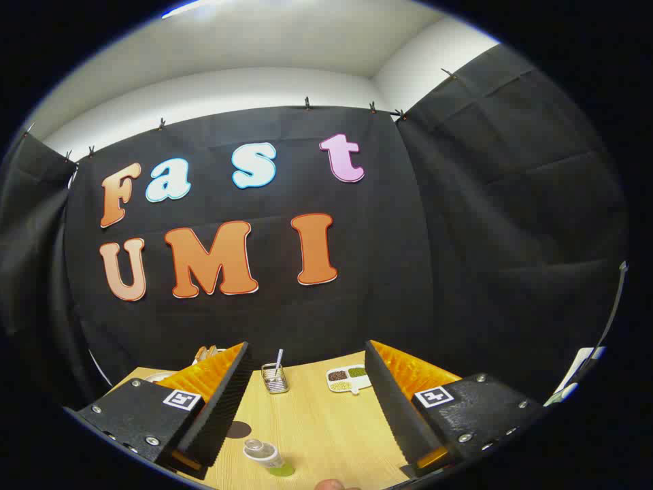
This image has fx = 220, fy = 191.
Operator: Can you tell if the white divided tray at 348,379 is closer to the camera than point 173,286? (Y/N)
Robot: Y
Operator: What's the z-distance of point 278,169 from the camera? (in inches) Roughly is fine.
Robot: I'd say 34 in.
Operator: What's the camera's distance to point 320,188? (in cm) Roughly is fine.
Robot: I'd estimate 89 cm.
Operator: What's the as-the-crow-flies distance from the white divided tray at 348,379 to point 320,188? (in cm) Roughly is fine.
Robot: I'd say 83 cm.
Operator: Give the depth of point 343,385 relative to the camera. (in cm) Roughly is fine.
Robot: Roughly 58 cm.
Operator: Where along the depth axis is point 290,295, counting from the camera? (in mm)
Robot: Looks like 814 mm.
